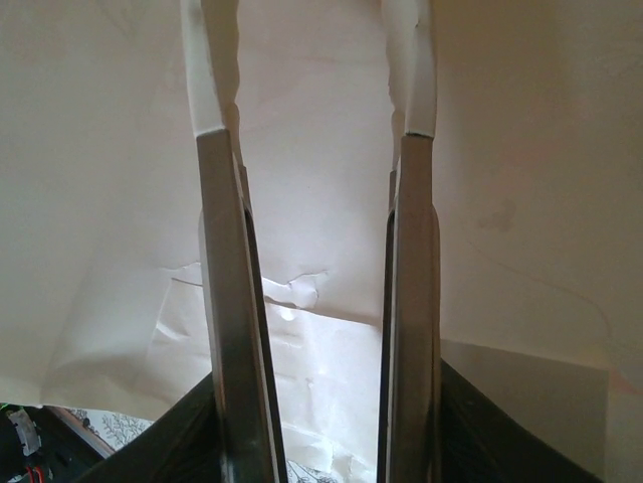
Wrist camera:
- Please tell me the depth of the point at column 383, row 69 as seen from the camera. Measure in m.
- 0.190 meters
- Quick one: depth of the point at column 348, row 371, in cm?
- 22.0 centimeters
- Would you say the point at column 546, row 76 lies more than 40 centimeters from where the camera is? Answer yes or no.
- No
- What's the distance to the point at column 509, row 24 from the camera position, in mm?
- 168 millimeters
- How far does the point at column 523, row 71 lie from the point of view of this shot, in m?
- 0.169 meters
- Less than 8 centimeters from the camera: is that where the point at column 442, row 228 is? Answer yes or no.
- No
